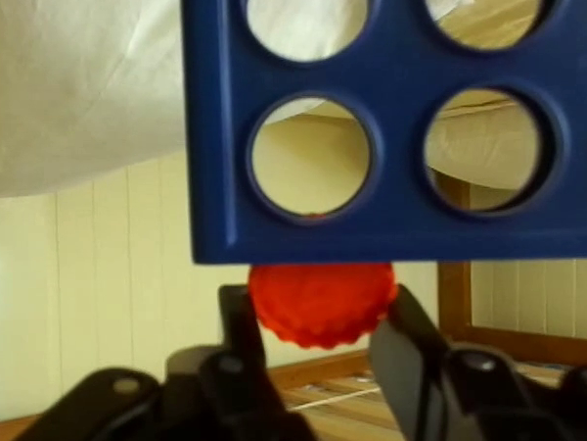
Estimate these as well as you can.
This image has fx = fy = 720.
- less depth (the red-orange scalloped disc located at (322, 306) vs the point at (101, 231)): The red-orange scalloped disc located at (322, 306)
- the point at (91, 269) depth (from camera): 1.401 m
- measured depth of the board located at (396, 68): 0.148 m
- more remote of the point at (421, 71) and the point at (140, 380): The point at (421, 71)
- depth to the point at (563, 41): 0.148 m
